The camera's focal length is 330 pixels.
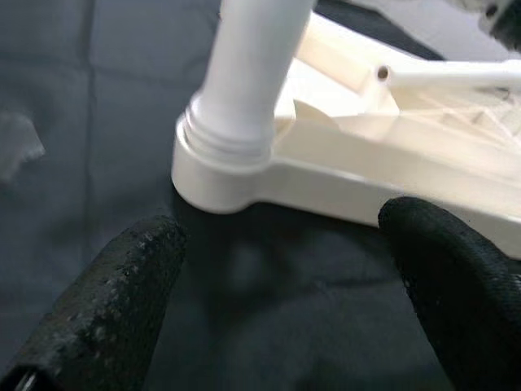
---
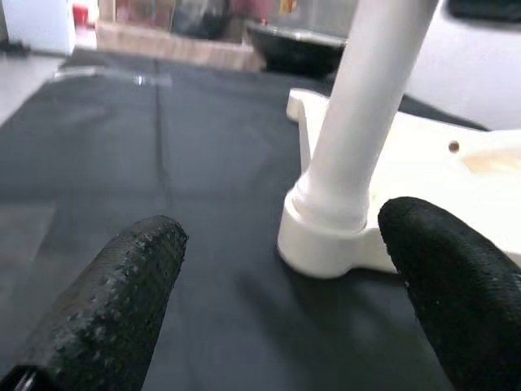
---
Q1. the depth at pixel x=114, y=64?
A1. About 52.9 centimeters.

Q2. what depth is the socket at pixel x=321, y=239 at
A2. It's about 17.9 centimeters away.

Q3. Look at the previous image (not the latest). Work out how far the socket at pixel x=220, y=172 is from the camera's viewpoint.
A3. Somewhere near 16.3 centimeters.

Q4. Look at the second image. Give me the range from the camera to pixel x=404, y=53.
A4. 14.2 centimeters, roughly.

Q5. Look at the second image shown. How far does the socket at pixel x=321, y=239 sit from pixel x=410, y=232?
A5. I get 9.4 centimeters.

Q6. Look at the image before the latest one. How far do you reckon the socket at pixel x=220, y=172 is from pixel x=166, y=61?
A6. My estimate is 16.5 centimeters.

